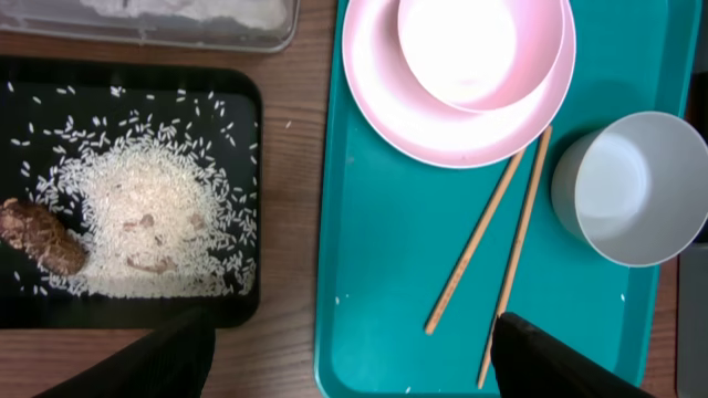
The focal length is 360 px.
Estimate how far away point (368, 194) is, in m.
0.302
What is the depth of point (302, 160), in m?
0.296
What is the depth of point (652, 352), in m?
0.345
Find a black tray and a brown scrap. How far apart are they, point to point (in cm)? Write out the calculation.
Black tray: pixel (239, 100), depth ≈ 28.3 cm
Brown scrap: pixel (40, 234), depth ≈ 25.3 cm
Offset in the image plane ≈ 16.8 cm
Depth offset = 28.3 - 25.3 = 3.0 cm
Total distance = sqrt(offset in the image plane^2 + depth offset^2) = sqrt(16.8^2 + 3.0^2) = 17.1 cm
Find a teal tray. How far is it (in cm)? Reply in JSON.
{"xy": [376, 275], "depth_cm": 30.9}
